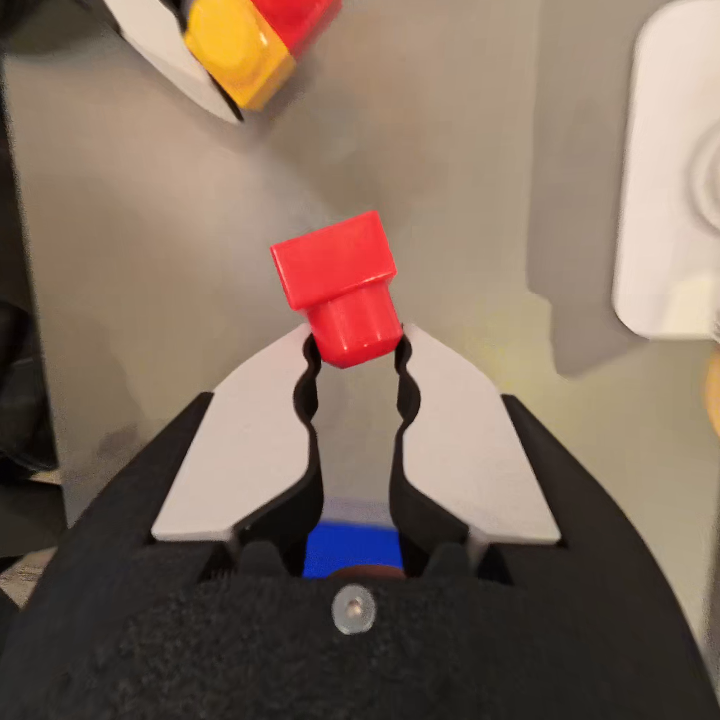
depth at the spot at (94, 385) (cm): 32.8
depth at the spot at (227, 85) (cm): 15.7
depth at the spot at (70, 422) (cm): 33.6
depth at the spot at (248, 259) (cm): 30.0
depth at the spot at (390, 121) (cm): 27.5
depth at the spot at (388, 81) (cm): 27.1
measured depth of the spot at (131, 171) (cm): 29.7
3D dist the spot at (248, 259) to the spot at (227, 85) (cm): 15.1
